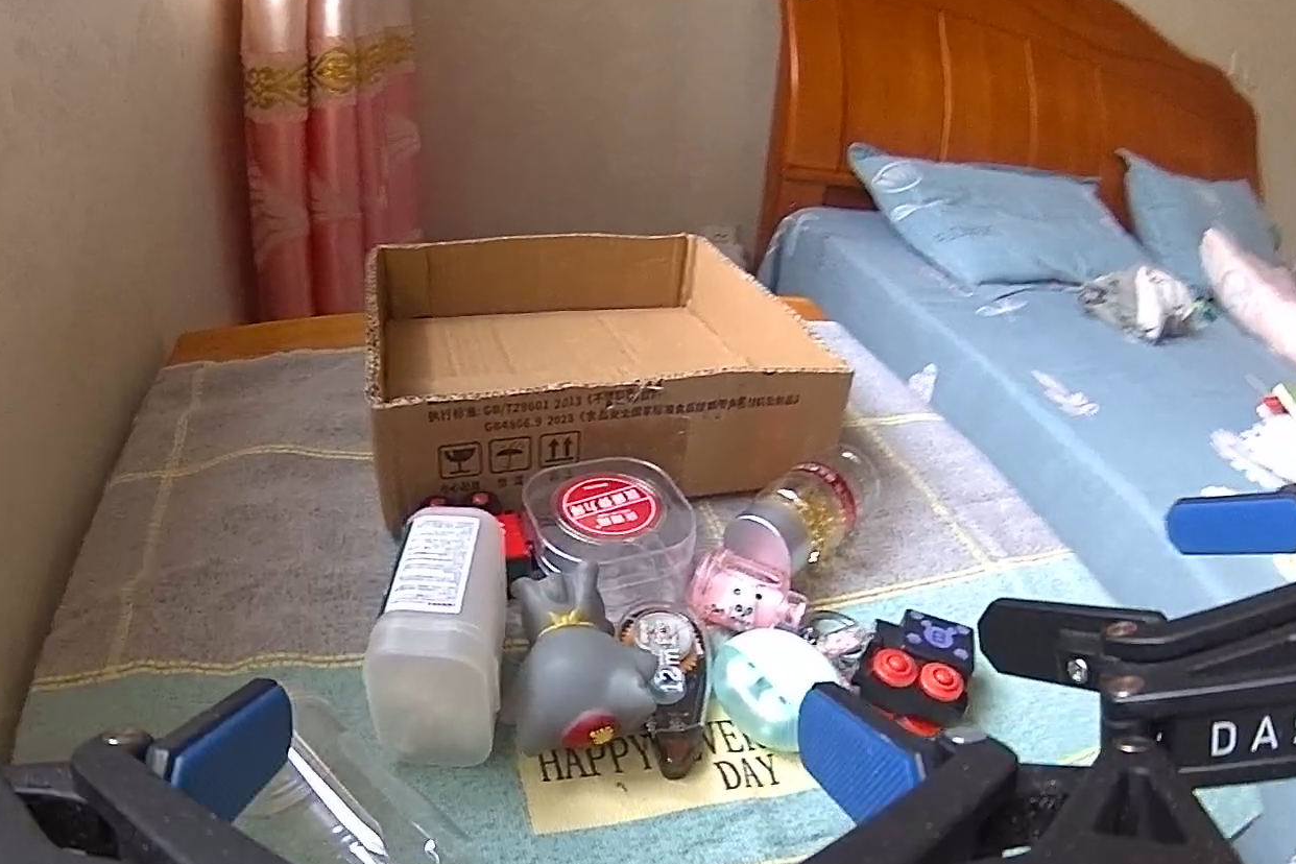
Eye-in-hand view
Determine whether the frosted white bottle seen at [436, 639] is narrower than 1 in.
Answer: No
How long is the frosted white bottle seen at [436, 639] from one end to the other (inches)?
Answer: I make the frosted white bottle seen at [436, 639] about 3.9 in.
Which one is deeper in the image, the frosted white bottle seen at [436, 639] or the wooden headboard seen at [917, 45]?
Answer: That's the wooden headboard.
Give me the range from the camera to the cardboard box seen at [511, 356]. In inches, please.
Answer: 20.5 in, roughly.
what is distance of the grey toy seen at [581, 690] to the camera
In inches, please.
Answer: About 10.6 in from the camera.
